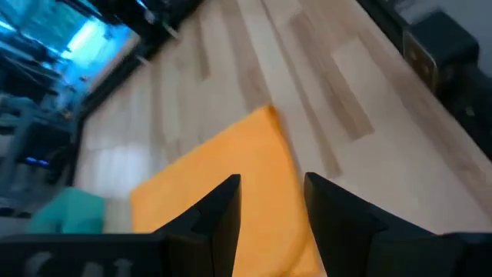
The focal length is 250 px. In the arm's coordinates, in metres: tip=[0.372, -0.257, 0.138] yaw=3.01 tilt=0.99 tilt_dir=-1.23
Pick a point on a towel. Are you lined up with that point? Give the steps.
Towel: pixel (261, 169)
Going straight down, the gripper lands at: (356, 227)
Gap right in the picture ≈ -0.095 m
Gap up in the picture ≈ 0.074 m
Picture right, in the arm's axes = (cos(yaw), sin(yaw)) = (cos(3.01), sin(3.01)) = (-0.991, 0.131)
Picture up, in the arm's axes = (-sin(yaw), cos(yaw)) = (-0.131, -0.991)
Move = gap right × picture right + gap up × picture up = -0.095 × (-0.991, 0.131) + 0.074 × (-0.131, -0.991) = (0.084, -0.086) m
Target = tip + move = (0.372, -0.257) + (0.084, -0.086) = (0.456, -0.343) m
Length of the move = √(0.084² + (-0.086)²) = 0.120 m
Lined up (within 0.02 m)? 0.120 ≥ 0.02, so no
